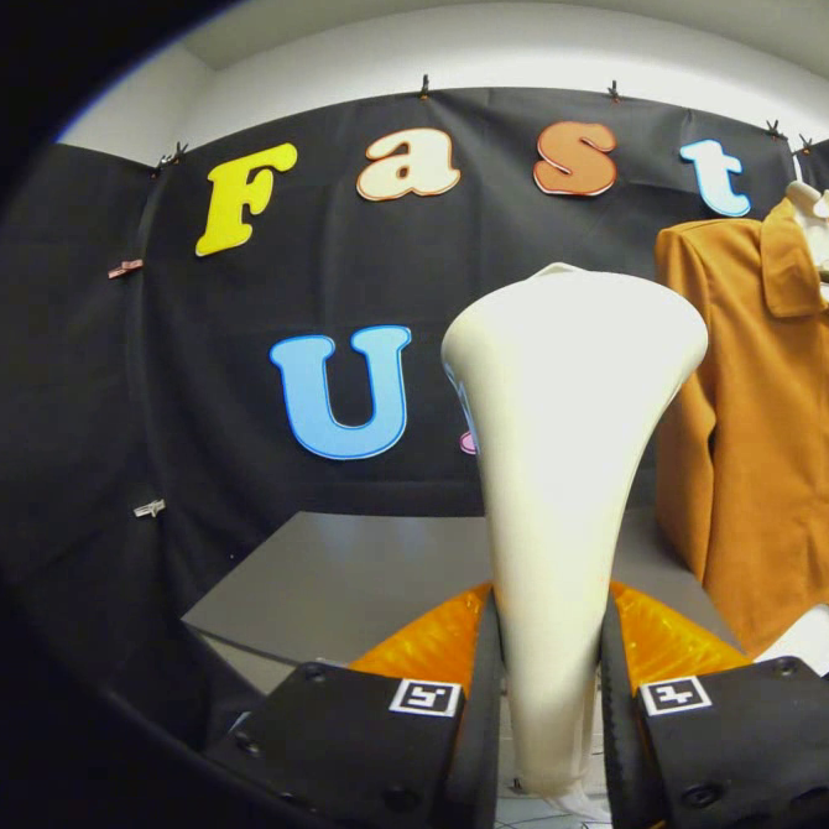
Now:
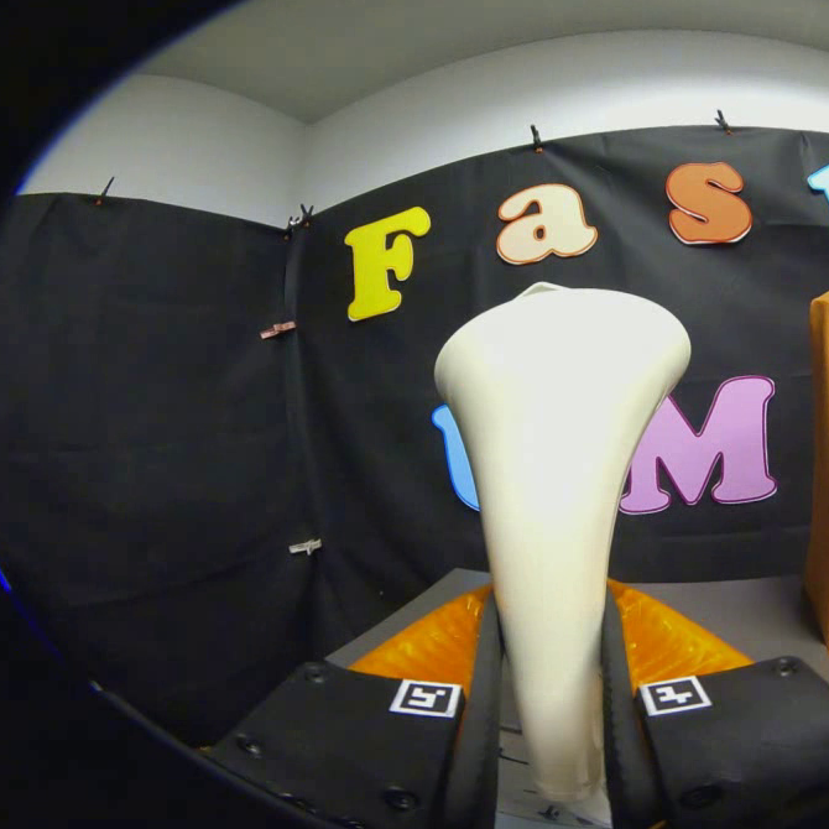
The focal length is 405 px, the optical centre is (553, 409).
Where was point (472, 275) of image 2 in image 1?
[326, 209]
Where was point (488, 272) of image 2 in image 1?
[343, 207]
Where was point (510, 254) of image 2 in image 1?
[369, 190]
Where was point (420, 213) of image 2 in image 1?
[288, 149]
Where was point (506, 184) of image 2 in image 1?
[381, 126]
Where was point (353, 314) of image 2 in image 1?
[200, 249]
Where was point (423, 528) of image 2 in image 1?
[263, 479]
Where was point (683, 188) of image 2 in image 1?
[555, 143]
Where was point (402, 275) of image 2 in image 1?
[257, 209]
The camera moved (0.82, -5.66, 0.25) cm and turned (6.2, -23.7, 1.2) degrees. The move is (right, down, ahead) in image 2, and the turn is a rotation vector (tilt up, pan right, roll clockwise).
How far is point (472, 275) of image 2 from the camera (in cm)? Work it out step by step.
In image 1: (326, 209)
Lens distortion: too large to triangulate
Depth by eye: about 92.2 cm
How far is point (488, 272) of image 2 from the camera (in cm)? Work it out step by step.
In image 1: (343, 207)
Lens distortion: too large to triangulate
Depth by eye: about 91.7 cm
